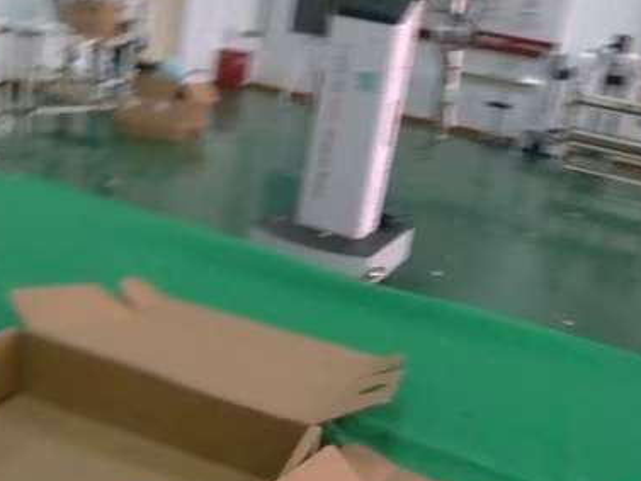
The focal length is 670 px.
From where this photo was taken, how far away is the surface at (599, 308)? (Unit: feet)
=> roughly 10.2ft
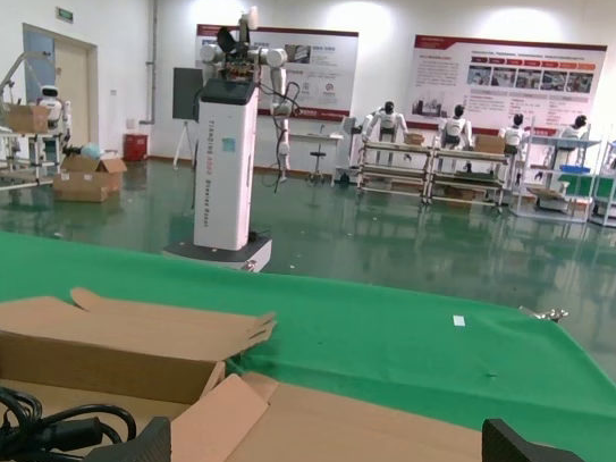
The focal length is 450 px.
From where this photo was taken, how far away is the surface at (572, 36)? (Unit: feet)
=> roughly 19.4ft
